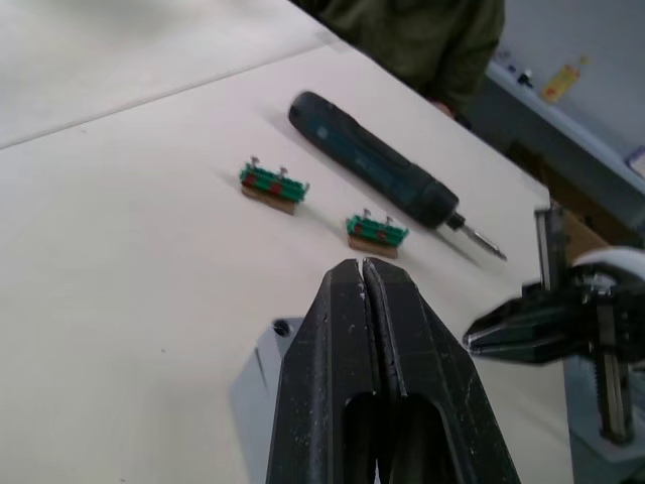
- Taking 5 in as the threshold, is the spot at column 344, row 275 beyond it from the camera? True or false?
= False.
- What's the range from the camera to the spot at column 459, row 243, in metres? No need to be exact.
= 0.38
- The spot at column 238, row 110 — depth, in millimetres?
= 350
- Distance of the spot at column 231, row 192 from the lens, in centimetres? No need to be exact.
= 28
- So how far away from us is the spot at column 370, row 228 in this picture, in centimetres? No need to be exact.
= 30
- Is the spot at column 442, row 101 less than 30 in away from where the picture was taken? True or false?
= False.
